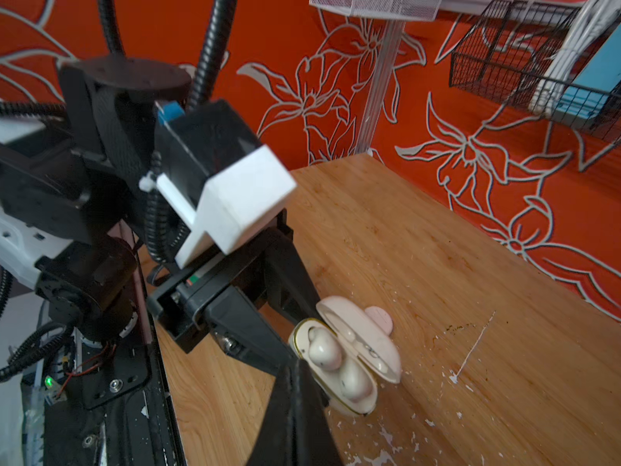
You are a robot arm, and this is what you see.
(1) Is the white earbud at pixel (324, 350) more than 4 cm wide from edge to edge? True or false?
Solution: false
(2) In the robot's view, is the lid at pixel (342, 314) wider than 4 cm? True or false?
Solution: false
